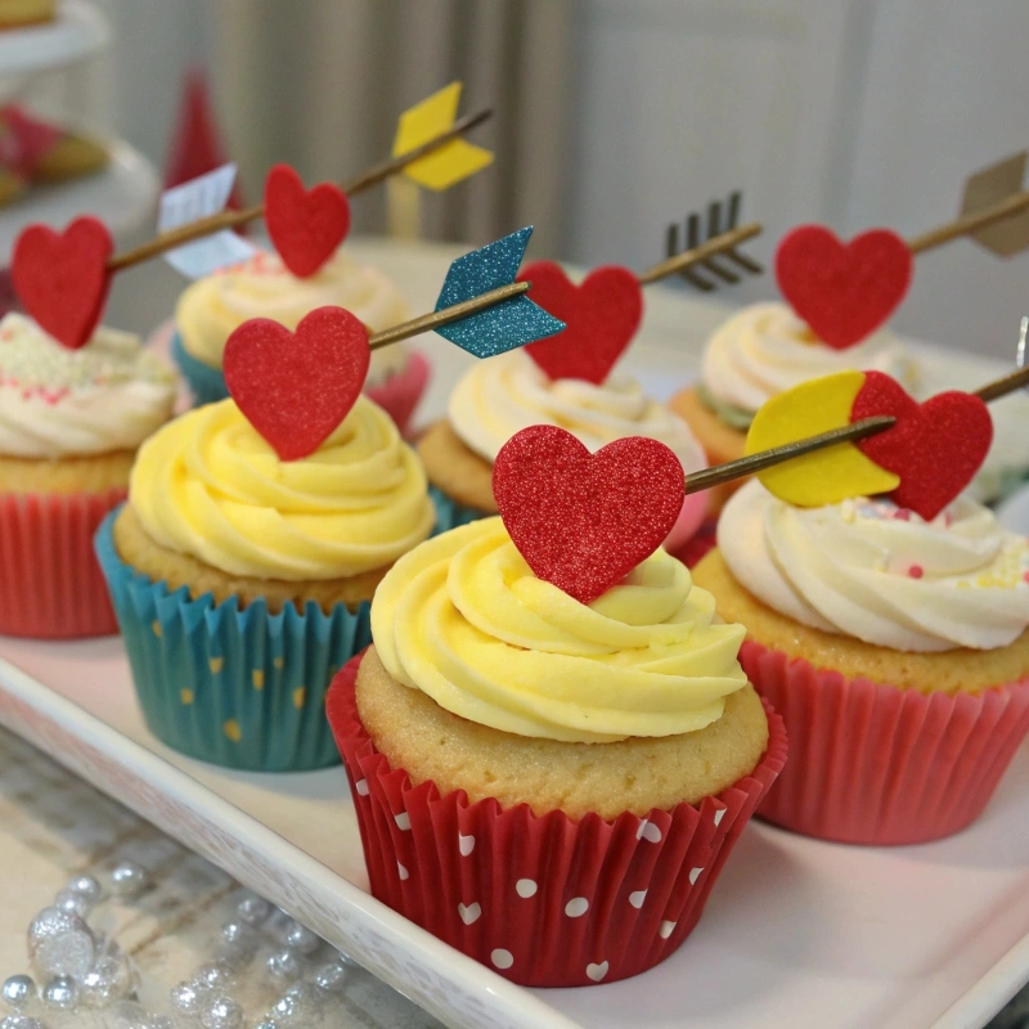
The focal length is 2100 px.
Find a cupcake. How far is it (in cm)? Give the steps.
Position in the image: (551, 758)
Edges: (403, 558), (681, 943)
Apparent size = √((681 − 403)² + (943 − 558)²) = 475 px
Real size ≈ 7.7 cm
Distance from the camera = focal length × real size ÷ apparent size = 2100 × 7.7 ÷ 475 = 34.0 cm
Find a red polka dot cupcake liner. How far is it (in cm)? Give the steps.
Position in the image: (539, 865)
Edges: (360, 834), (706, 892)
Apparent size = √((706 − 360)² + (892 − 834)²) = 351 px
Real size ≈ 5.7 cm
Distance from the camera = focal length × real size ÷ apparent size = 2100 × 5.7 ÷ 351 = 34.1 cm
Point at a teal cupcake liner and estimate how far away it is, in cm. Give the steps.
Position in the image: (230, 668)
Edges: (95, 551), (336, 745)
Apparent size = √((336 − 95)² + (745 − 551)²) = 309 px
Real size ≈ 5.9 cm
Distance from the camera = focal length × real size ÷ apparent size = 2100 × 5.9 ÷ 309 = 40.1 cm
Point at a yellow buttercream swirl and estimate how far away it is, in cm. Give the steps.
Position in the image: (553, 642)
Edges: (374, 609), (745, 679)
Apparent size = √((745 − 374)² + (679 − 609)²) = 378 px
Real size ≈ 6.0 cm
Distance from the camera = focal length × real size ÷ apparent size = 2100 × 6.0 ÷ 378 = 33.3 cm
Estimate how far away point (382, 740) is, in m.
0.349
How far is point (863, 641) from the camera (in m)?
0.375
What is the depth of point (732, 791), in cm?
34.0
